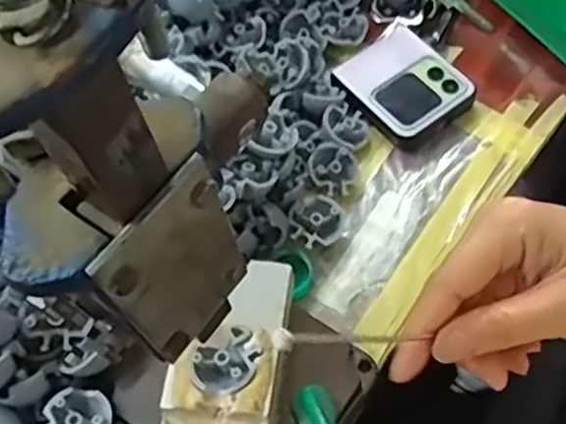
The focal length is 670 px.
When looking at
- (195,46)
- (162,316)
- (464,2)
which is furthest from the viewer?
(464,2)

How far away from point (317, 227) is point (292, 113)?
0.097 meters

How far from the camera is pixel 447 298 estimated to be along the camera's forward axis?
26.8cm

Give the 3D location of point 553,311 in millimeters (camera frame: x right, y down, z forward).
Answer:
(110, 40, 260)

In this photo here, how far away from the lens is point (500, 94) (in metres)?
0.525

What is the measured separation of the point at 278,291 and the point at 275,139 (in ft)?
0.359

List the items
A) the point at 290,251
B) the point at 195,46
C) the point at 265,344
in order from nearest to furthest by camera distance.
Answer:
the point at 265,344 → the point at 290,251 → the point at 195,46

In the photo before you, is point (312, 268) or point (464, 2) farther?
point (464, 2)

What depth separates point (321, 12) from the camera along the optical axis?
1.862 feet

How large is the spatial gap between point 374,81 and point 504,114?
0.349 feet

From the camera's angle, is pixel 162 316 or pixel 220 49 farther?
pixel 220 49

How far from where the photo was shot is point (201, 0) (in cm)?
50.6

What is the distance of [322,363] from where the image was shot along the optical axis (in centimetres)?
39.8

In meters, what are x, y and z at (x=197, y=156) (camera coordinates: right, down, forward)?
(-0.028, -0.018, 0.228)

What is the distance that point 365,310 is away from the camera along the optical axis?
0.444m

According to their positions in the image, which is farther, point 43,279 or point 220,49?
point 220,49

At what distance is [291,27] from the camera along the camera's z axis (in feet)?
1.807

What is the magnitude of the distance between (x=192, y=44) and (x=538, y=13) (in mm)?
277

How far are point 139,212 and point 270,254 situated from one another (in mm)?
247

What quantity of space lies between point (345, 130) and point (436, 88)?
84mm

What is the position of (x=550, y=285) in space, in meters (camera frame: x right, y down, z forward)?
(0.109, 0.030, 0.261)

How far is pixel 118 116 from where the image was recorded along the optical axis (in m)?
0.193

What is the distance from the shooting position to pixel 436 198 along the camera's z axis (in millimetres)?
479
